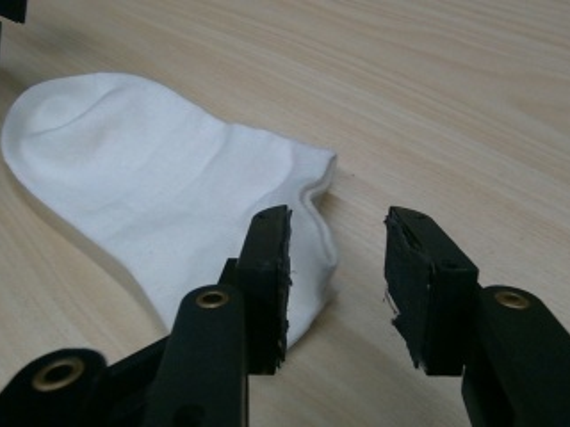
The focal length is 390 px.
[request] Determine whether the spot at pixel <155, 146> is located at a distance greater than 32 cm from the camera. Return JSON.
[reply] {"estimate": false}
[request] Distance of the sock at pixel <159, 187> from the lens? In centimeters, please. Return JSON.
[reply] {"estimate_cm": 17.9}
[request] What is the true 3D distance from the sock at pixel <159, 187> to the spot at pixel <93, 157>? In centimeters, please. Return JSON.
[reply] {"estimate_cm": 3.8}
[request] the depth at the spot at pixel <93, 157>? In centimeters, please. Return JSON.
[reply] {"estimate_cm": 18.7}
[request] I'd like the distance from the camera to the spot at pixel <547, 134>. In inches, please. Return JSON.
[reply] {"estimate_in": 6.6}
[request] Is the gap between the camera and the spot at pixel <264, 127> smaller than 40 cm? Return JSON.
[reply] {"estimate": true}
